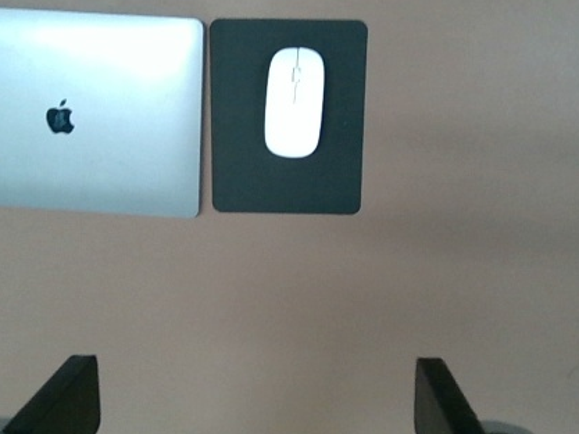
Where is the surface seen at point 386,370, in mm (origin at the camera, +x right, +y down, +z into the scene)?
(116, 182, 652)

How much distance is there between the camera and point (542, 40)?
54.7cm

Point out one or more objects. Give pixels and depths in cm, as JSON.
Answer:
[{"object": "mouse", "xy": [295, 103], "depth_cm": 56.1}]

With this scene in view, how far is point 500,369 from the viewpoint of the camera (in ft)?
2.13

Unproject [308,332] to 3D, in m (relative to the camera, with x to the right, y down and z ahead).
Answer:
(0.023, 0.134, 0.639)

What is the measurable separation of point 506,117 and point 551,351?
28.7 cm

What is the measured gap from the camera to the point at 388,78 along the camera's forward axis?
0.56 meters

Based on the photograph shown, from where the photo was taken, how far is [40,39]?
544 millimetres

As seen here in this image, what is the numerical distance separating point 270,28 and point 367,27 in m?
0.10

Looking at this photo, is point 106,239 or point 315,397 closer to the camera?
point 106,239

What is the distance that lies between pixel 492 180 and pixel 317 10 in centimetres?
26.4

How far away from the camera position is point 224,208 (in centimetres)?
60.0

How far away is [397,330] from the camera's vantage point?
0.64 m

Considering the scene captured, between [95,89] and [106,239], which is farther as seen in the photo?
[106,239]

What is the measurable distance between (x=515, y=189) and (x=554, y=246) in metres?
0.08

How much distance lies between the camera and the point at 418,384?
0.498 feet

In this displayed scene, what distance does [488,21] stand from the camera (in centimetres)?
54.2

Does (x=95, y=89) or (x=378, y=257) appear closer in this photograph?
(x=95, y=89)
